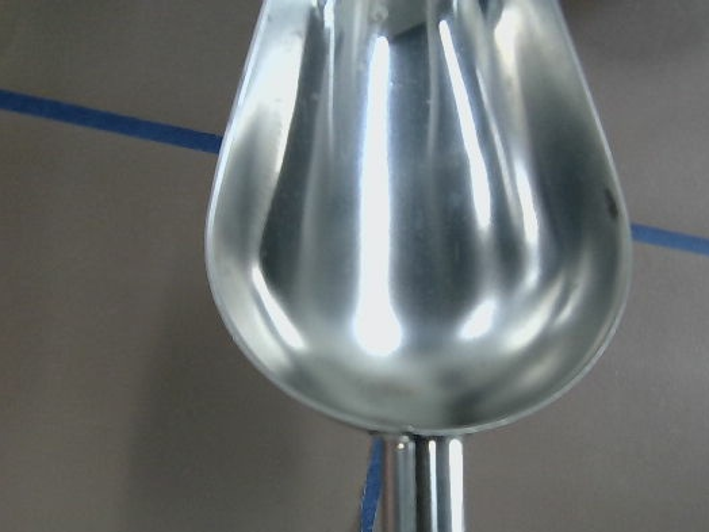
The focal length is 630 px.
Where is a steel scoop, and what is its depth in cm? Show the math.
Position in the image: (418, 242)
Edges: (227, 324), (614, 324)
Apparent span = 614 − 227 = 387 px
Actual span ≈ 9.3 cm
Distance from the camera = focal length × actual span ÷ apparent span = 630 × 9.3 ÷ 387 = 15.1 cm
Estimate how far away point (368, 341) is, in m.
0.146
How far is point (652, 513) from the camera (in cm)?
39.2
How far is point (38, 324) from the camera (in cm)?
33.3
